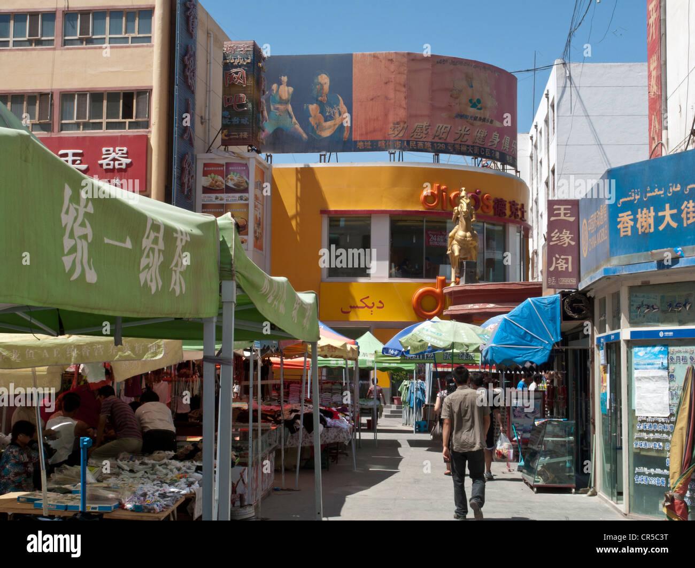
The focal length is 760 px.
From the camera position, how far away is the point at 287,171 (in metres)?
34.9

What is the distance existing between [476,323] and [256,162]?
11.4m

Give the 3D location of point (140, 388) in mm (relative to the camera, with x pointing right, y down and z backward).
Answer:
(-5128, 2587, -18734)

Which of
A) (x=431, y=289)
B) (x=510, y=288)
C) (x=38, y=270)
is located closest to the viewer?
(x=38, y=270)

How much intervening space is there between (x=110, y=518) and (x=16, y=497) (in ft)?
3.38

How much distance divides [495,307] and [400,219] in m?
8.95

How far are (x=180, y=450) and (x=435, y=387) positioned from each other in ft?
48.6

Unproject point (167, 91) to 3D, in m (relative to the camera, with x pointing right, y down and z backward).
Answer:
(-7.07, -7.57, -29.66)

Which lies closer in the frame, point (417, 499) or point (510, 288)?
point (417, 499)

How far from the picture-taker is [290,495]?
12258 millimetres

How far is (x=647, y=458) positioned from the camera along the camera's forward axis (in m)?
10.0

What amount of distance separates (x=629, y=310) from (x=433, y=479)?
5430 mm

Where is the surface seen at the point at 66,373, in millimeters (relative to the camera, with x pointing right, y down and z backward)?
(-5924, 1896, -15930)

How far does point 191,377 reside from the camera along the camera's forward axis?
2077cm

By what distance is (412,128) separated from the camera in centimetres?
3519

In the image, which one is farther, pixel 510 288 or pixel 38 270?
pixel 510 288

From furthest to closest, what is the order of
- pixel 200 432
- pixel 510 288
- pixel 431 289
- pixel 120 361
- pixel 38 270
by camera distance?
pixel 431 289, pixel 510 288, pixel 200 432, pixel 120 361, pixel 38 270

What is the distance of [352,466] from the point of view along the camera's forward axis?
16.2 metres

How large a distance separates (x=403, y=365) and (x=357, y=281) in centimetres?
890

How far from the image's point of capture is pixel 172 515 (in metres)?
7.69

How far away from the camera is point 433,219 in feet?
114

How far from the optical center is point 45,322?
22.7ft

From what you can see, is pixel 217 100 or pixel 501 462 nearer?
pixel 501 462
